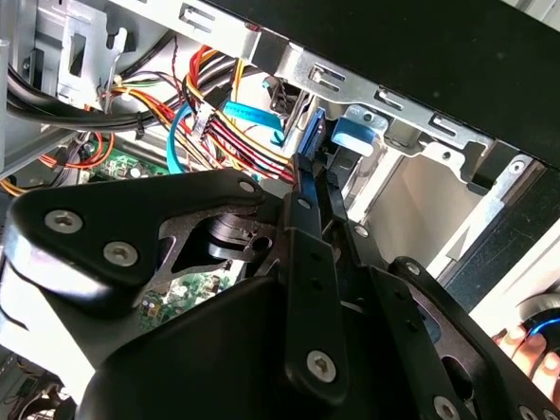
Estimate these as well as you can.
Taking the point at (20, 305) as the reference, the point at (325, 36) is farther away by 46 mm.
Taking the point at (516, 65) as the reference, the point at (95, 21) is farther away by 112 mm.
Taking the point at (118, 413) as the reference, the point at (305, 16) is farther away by 64 mm.
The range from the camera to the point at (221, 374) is 63 mm.
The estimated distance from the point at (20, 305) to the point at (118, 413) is 36 mm.
